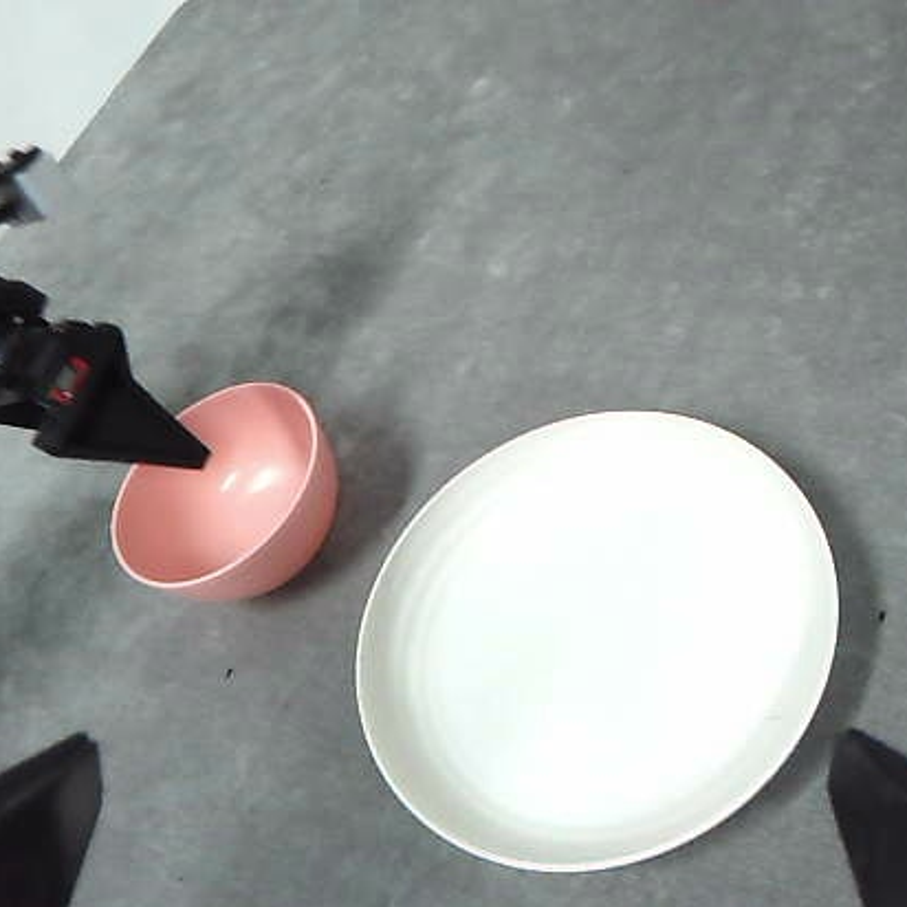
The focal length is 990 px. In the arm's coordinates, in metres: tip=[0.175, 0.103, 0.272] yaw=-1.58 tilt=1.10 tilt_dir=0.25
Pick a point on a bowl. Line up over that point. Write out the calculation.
Bowl: pixel (238, 496)
Going straight down, the gripper lands: below the image
Gap right in the image ≈ -0.247 m
Gap up in the image ≈ 0.294 m
Image right, in the arm's axes = (cos(yaw), sin(yaw)) = (cos(-1.58), sin(-1.58)) = (-0.009, -1.000)
Image up, in the arm's axes = (-sin(yaw), cos(yaw)) = (1.000, -0.009)
Move = gap right * image right + gap up * image up = -0.247 * (-0.009, -1.000) + 0.294 * (1.000, -0.009) = (0.296, 0.244) m
New position = tip + move = (0.175, 0.103) + (0.296, 0.244) = (0.471, 0.347) m
Length of the move = sqrt(0.296^2 + 0.244^2) = 0.384 m
Lined up already (within 0.02 m)? 0.384 >= 0.02, so no
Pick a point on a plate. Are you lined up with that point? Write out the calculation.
Plate: pixel (602, 639)
Going straight down, the gripper lands: below the image
Gap right in the image ≈ -0.056 m
Gap up in the image ≈ 0.164 m
Image right, in the arm's axes = (cos(yaw), sin(yaw)) = (cos(-1.58), sin(-1.58)) = (-0.009, -1.000)
Image up, in the arm's axes = (-sin(yaw), cos(yaw)) = (1.000, -0.009)
Move = gap right * image right + gap up * image up = -0.056 * (-0.009, -1.000) + 0.164 * (1.000, -0.009) = (0.165, 0.055) m
New position = tip + move = (0.175, 0.103) + (0.165, 0.055) = (0.340, 0.158) m
Length of the move = sqrt(0.165^2 + 0.055^2) = 0.174 m
Lined up (within 0.02 m)? 0.174 >= 0.02, so no
